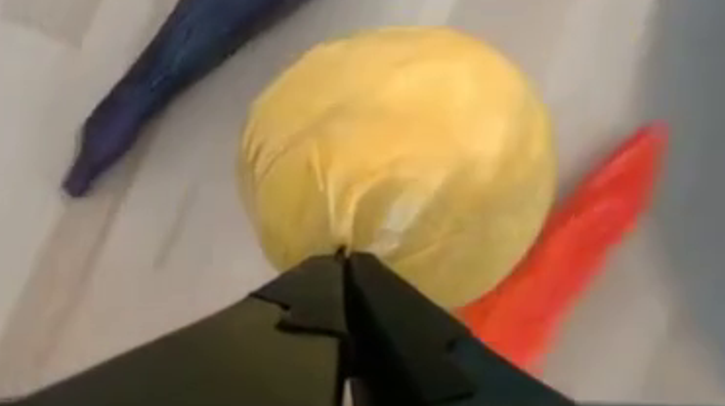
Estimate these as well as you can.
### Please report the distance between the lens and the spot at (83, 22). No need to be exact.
Estimated at 10 inches.

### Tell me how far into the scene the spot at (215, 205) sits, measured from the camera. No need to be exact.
It's 10 inches away.

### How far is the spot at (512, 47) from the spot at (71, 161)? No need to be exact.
Estimated: 8 inches.

